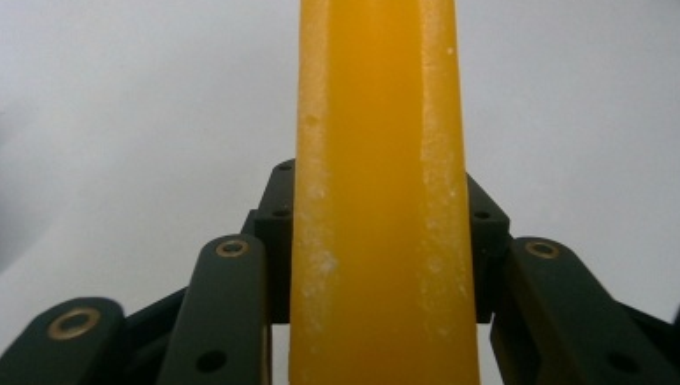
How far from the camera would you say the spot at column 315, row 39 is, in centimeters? 8 cm.
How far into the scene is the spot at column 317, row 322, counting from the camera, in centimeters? 7 cm.
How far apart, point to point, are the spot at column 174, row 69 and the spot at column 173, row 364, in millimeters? 207 mm.
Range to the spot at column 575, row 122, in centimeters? 23 cm.
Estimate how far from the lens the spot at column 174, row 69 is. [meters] 0.22 m.
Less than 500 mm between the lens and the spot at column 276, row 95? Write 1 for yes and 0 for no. 1
